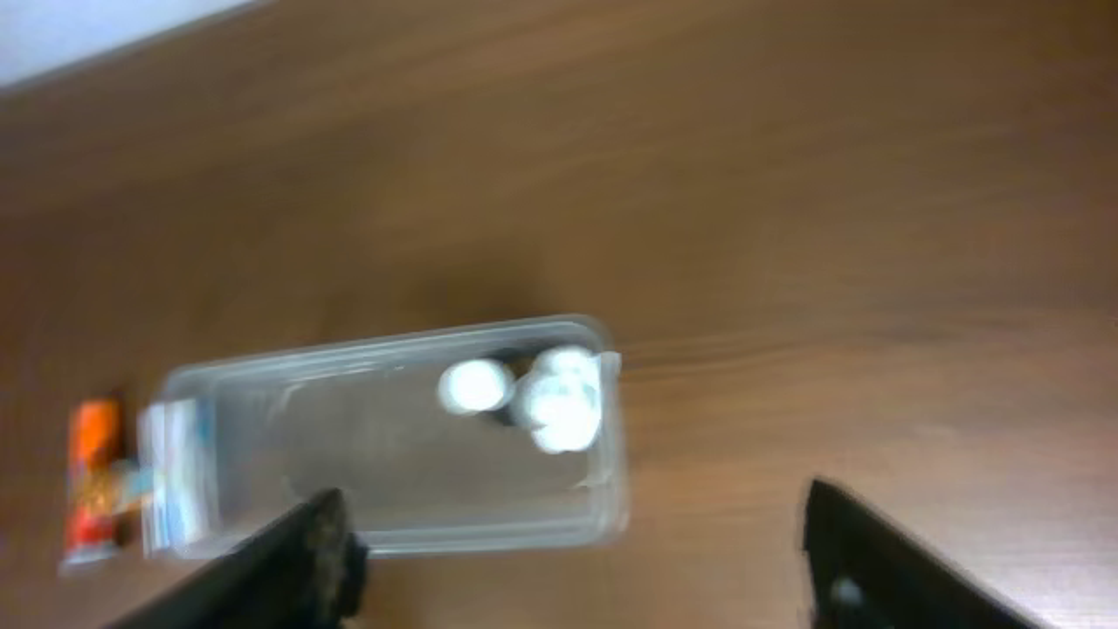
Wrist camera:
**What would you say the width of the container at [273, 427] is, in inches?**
6.8 in.

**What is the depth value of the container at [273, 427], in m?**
0.488 m.

